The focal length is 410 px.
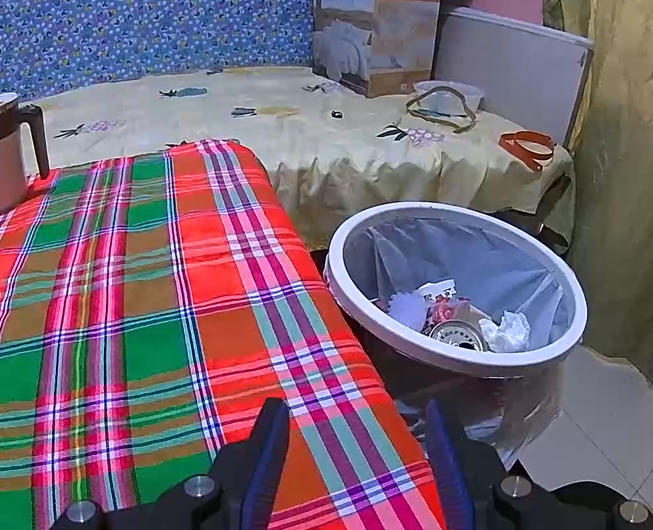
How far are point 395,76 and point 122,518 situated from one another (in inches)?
57.70

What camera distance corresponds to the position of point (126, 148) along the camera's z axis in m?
0.76

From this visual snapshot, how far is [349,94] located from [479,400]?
1.20 metres

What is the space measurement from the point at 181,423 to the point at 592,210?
1119 mm

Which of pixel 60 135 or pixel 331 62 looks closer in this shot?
pixel 60 135

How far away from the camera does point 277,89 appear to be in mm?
1265

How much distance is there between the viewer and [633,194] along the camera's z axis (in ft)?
2.65

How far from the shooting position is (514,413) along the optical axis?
285 millimetres

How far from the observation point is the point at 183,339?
25.6cm

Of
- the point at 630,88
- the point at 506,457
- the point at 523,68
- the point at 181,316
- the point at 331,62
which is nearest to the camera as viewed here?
the point at 181,316

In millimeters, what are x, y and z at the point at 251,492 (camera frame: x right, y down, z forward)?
(-16, 46, 75)

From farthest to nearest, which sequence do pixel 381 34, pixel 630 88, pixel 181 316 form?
1. pixel 381 34
2. pixel 630 88
3. pixel 181 316

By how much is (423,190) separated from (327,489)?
0.73 meters

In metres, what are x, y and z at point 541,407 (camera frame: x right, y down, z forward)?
(0.189, 0.124, 0.311)

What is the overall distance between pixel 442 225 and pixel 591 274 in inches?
30.37

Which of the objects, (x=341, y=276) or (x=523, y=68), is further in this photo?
(x=523, y=68)

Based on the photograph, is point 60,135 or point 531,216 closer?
point 60,135

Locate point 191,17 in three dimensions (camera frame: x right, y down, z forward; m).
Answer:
(-0.502, -0.910, 1.247)

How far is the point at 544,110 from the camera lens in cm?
104.9

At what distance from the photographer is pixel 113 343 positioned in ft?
0.81

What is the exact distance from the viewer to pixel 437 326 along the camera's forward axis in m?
0.38

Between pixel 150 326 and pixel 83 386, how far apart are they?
0.210 feet

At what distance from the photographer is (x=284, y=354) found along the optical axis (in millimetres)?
255
